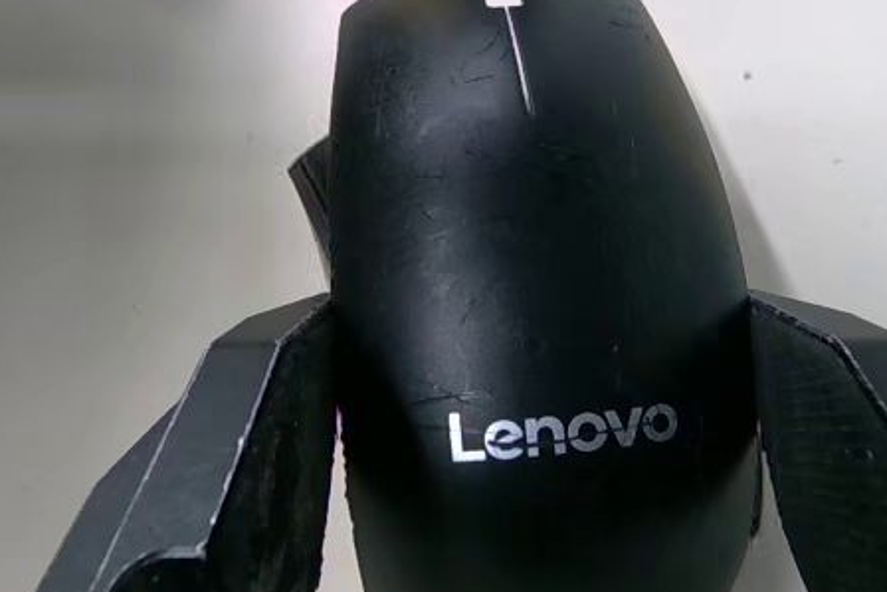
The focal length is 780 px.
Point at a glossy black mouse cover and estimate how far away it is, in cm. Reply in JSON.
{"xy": [547, 396], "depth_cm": 8.3}
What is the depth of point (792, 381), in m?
0.082
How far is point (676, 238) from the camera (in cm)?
9.6
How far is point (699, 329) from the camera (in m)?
0.092
